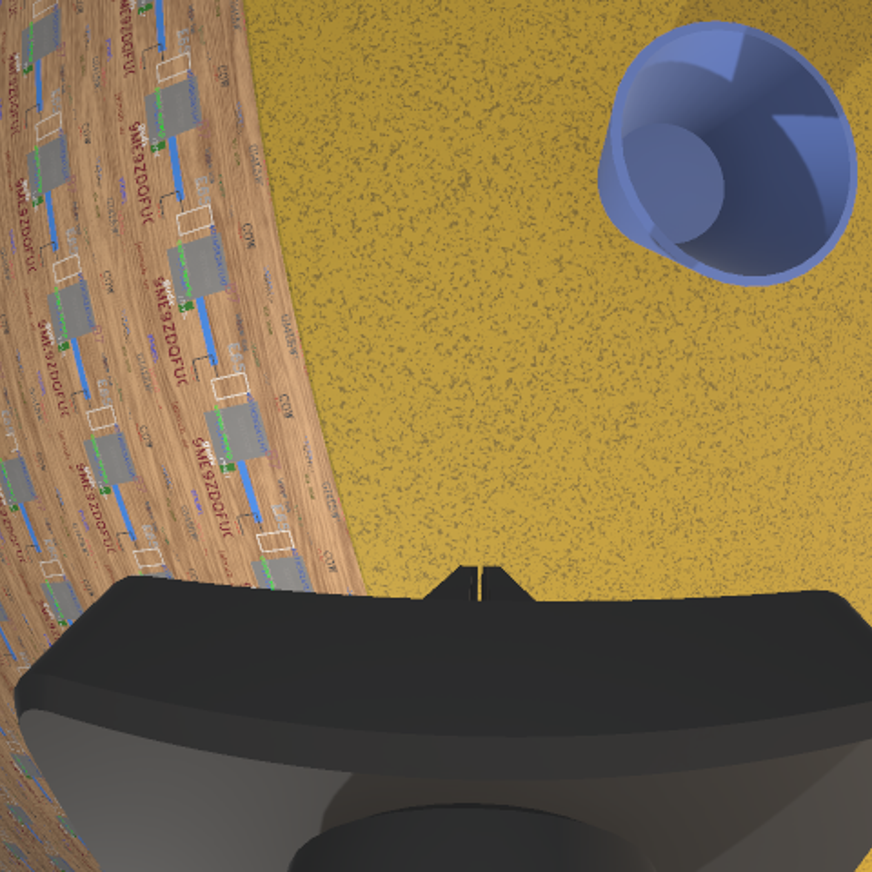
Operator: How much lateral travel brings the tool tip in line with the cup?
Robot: Probably 9.7 centimeters right.
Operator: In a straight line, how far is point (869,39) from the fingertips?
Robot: 29.5 centimeters away.
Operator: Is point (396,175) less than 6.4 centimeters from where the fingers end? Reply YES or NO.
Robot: NO
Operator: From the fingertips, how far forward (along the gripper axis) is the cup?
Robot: Looks like 10.4 centimeters.
